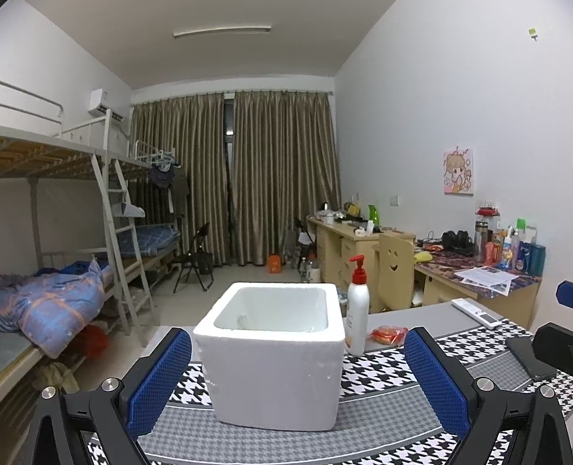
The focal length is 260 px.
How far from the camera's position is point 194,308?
7.815 feet

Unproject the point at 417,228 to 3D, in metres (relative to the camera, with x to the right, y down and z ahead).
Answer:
(1.092, -0.046, 1.962)

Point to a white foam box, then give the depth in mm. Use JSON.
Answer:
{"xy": [272, 360], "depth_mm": 257}

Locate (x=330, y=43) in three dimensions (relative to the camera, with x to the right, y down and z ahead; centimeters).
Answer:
(55.0, -253.6, 272.9)

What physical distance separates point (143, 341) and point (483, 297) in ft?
6.946

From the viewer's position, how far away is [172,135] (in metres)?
3.546

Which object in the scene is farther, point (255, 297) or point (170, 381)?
point (255, 297)

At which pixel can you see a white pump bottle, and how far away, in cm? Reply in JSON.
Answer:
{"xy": [357, 310], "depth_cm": 44.1}

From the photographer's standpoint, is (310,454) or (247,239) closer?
(310,454)

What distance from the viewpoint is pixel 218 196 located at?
12.421 ft

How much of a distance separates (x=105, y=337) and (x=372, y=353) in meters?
1.813

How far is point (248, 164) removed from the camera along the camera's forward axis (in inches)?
148.28

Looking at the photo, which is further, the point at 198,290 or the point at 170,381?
the point at 198,290

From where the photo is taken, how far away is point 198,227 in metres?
3.789

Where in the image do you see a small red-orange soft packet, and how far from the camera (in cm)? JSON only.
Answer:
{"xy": [387, 334], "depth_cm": 48.7}

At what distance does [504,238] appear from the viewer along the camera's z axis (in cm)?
99.1

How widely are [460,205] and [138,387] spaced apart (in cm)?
183.3

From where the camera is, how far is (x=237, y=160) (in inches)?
147.17

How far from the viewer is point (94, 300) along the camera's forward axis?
113.9 cm

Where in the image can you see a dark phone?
(529, 354)

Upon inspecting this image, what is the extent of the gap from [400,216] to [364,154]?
1092 millimetres
